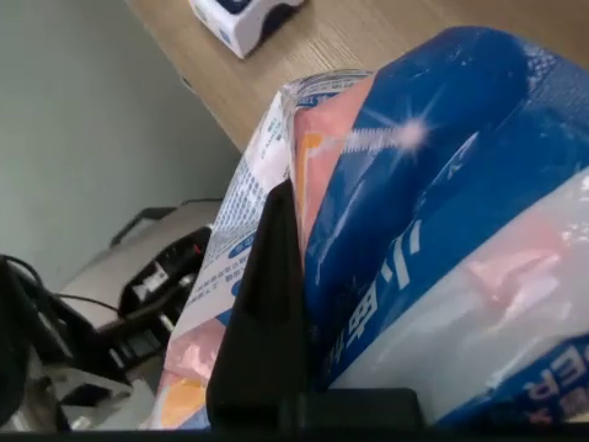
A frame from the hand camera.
In this image, the depth of the surface at (288, 365) is roughly 0.07m.
As the crow flies, the surface at (288, 365) to the surface at (33, 37) is 1.83m.
The image puts the surface at (172, 99) at a depth of 1.31m.
In this image, the depth of the surface at (73, 181) is roughly 1.31m.
Of the surface at (235, 373) and the surface at (133, 176), the one farther from the camera is the surface at (133, 176).
The image puts the surface at (33, 37) at a depth of 1.45m.
The actual distance between the surface at (172, 99) and the surface at (73, 181) is close to 0.43m.
